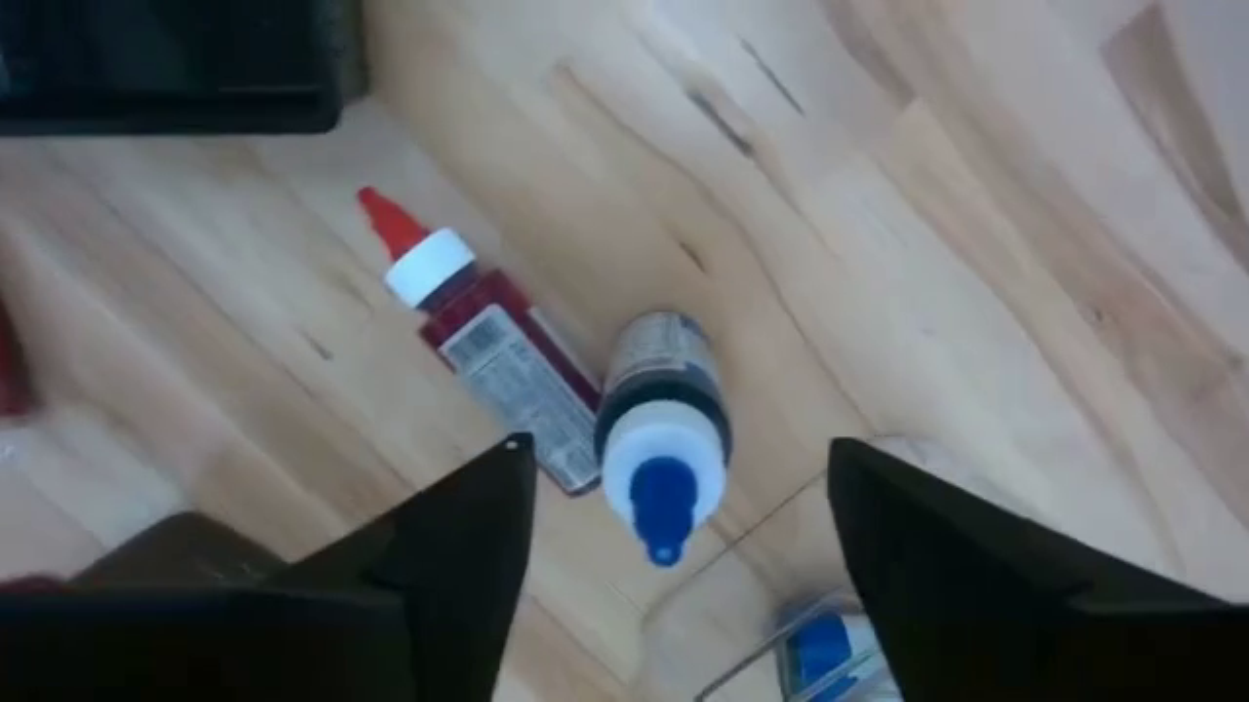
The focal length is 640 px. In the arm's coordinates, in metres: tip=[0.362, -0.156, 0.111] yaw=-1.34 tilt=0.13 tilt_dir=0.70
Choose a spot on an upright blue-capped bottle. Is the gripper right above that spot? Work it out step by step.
Upright blue-capped bottle: at (662, 439)
Spot straight below the gripper: (679, 392)
Gap right in the image ~ -0.004 m
Gap up in the image ~ -0.007 m
Image right, in the arm's axes = (cos(yaw), sin(yaw)) = (cos(-1.34), sin(-1.34)) = (0.229, -0.973)
Image up, in the arm's axes = (-sin(yaw), cos(yaw)) = (0.973, 0.229)
Move = gap right * image right + gap up * image up = -0.004 * (0.229, -0.973) + (-0.007) * (0.973, 0.229) = (-0.008, 0.002) m
Target = tip + move = (0.362, -0.156) + (-0.008, 0.002) = (0.354, -0.154) m
Distance to move = sqrt((-0.008)**2 + 0.002**2) = 0.008 m
Lined up (within 0.02 m)? 0.008 < 0.02, so yes
